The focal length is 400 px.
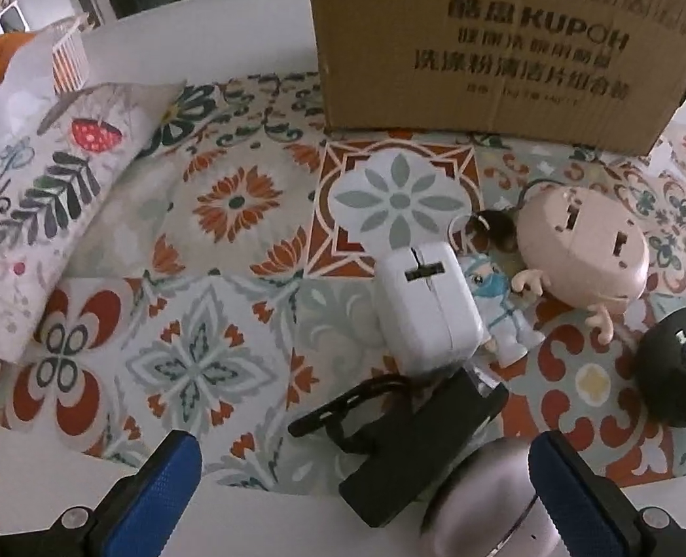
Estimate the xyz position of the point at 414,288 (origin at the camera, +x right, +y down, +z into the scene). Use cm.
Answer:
(2.5, 0.3, 13.9)

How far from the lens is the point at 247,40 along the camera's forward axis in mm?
345

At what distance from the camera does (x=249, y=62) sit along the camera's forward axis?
317mm

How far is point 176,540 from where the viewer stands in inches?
5.38

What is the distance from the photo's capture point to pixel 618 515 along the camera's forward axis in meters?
0.059

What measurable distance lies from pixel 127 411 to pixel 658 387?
25.0 cm

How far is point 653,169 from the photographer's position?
0.224 meters

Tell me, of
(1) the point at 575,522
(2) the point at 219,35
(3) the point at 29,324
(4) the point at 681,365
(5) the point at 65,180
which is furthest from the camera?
(2) the point at 219,35

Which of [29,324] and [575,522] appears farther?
[29,324]

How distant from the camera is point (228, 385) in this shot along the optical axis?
17.2 centimetres

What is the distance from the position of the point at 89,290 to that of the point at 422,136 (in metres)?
0.224

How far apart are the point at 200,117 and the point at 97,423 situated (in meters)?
0.224

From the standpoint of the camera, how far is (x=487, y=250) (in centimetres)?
19.6

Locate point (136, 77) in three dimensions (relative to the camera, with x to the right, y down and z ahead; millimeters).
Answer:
(-213, -212, 340)

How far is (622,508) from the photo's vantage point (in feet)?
0.197

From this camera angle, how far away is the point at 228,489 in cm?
14.8

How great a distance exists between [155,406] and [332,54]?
0.646 feet

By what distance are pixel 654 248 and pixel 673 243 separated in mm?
22

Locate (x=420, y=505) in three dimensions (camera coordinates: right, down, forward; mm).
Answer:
(30, 90, 139)

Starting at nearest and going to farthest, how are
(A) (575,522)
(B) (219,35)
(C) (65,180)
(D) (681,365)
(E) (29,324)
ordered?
(A) (575,522), (D) (681,365), (E) (29,324), (C) (65,180), (B) (219,35)

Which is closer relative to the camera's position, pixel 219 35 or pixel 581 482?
pixel 581 482

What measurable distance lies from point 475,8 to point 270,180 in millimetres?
150

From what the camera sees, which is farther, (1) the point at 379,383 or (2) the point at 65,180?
(2) the point at 65,180
